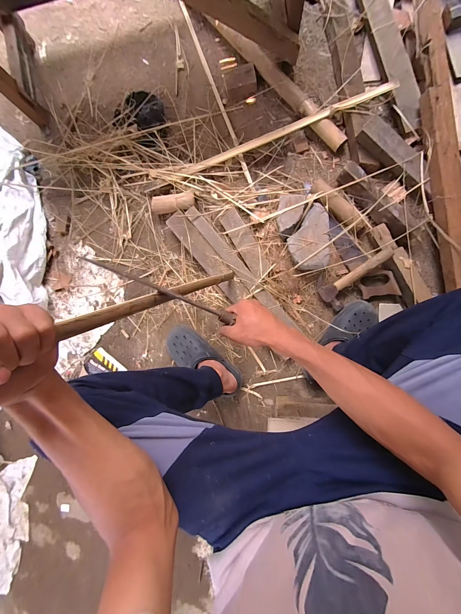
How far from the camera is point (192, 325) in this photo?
0.847 metres

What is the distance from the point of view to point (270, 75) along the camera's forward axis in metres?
0.789

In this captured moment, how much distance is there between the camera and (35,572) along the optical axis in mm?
874

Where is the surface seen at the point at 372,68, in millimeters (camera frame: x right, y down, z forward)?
(431, -726, 785)

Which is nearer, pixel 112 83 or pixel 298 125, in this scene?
pixel 298 125

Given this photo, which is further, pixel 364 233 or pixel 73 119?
pixel 73 119

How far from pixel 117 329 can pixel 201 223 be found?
1.490 ft

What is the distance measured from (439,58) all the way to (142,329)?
111.3 cm

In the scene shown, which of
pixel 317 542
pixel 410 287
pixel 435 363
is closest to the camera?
pixel 317 542

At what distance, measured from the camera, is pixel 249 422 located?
0.802 metres

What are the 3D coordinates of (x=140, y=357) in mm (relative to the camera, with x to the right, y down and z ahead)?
(-308, 174, 884)

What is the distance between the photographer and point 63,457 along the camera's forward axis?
284 mm

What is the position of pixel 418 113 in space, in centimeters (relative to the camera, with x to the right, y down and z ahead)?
(51.8, -53.4, 71.2)

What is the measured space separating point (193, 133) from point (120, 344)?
0.720 metres

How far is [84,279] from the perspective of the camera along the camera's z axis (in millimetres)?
881

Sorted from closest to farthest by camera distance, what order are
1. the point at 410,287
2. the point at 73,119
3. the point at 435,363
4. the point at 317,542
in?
1. the point at 317,542
2. the point at 435,363
3. the point at 410,287
4. the point at 73,119

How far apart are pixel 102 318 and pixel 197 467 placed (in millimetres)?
261

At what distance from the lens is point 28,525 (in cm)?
87.9

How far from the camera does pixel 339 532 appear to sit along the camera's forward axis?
0.914 ft

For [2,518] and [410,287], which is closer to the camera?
[410,287]

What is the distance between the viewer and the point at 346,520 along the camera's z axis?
0.957 ft

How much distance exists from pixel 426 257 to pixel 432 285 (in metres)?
0.082

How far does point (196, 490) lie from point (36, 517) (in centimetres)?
87.5
